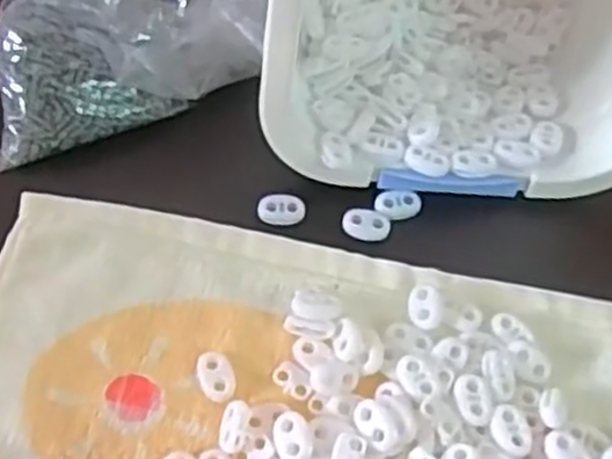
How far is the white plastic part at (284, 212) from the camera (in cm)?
40.7
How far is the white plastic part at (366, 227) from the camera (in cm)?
40.5
